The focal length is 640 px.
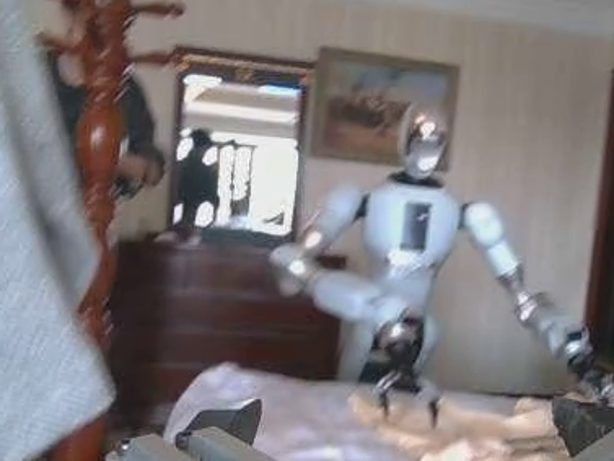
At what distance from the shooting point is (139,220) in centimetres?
355.5

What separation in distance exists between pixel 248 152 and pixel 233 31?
2.179 ft

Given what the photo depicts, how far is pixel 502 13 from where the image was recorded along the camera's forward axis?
12.184 feet

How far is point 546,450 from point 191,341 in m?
2.161

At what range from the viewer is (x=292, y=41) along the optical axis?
3.644 m

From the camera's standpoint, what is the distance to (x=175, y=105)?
3550mm

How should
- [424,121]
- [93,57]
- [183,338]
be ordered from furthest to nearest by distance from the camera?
1. [183,338]
2. [424,121]
3. [93,57]

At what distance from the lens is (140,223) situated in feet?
11.670

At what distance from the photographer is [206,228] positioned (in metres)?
3.579

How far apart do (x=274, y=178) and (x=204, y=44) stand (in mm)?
813

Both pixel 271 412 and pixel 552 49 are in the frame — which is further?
pixel 552 49

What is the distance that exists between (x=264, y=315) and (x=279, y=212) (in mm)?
670

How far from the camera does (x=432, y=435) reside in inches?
49.62

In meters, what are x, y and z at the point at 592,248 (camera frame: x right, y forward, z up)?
(1.747, 3.775, -0.109)

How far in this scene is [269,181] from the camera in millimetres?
3600

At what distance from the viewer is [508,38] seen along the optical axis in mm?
3723

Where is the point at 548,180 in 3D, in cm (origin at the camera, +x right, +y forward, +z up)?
(145.3, 375.8, 30.5)

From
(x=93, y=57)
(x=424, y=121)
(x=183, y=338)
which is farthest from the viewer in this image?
(x=183, y=338)

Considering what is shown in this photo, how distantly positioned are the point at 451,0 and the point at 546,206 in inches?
52.08

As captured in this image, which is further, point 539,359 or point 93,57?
point 539,359

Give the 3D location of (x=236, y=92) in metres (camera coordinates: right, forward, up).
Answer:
(-0.369, 3.573, 0.745)

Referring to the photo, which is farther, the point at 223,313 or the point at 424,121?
the point at 223,313

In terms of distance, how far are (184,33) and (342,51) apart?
2.819 feet
